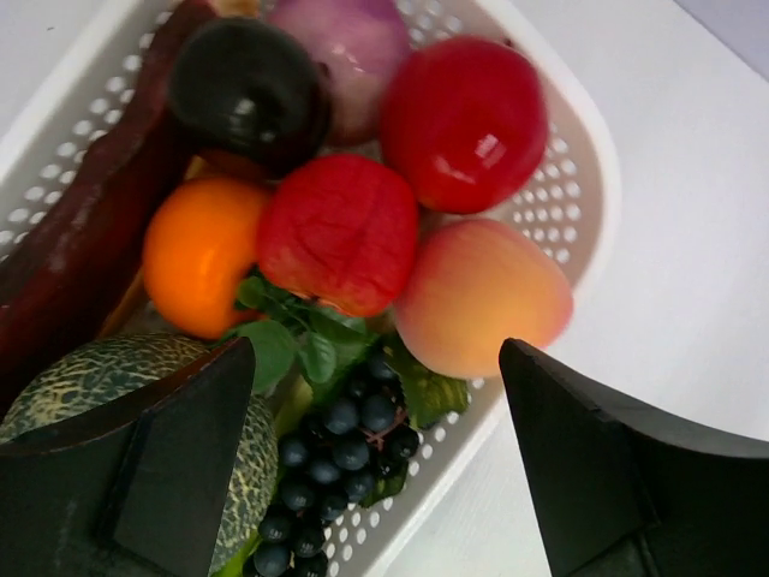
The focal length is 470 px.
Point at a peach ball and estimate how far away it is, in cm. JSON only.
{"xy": [484, 287], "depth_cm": 19.7}
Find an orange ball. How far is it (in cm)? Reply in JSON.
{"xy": [201, 233], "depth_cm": 20.4}
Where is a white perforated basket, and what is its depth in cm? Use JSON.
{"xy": [567, 209], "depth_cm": 25.4}
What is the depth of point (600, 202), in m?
0.234
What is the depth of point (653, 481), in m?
0.069
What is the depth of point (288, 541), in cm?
23.6
